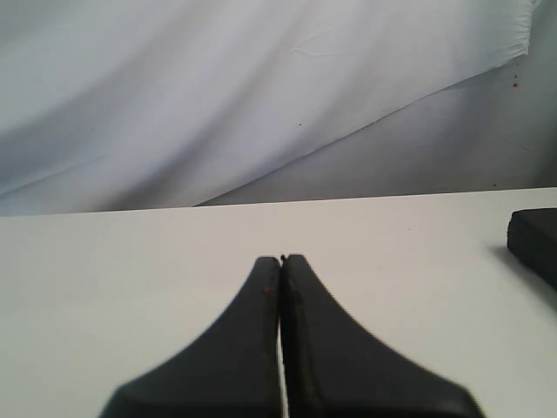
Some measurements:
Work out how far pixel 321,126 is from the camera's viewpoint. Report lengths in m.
Around 0.908 m
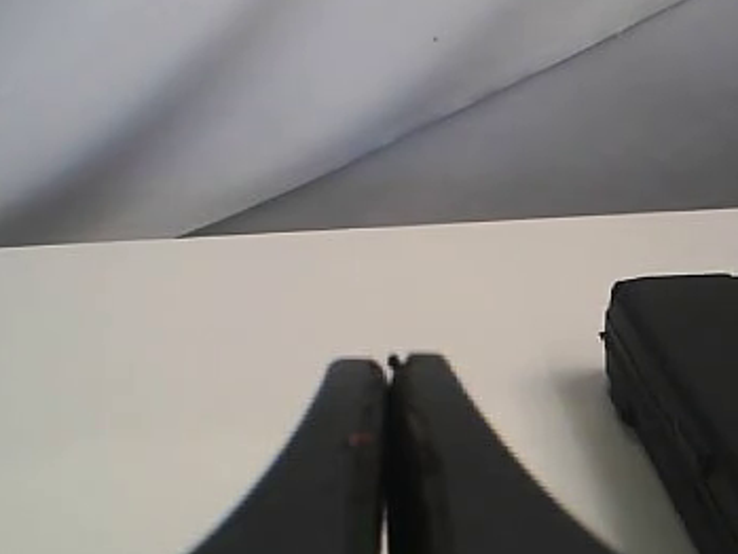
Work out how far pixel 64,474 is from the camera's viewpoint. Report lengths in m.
Around 0.470 m
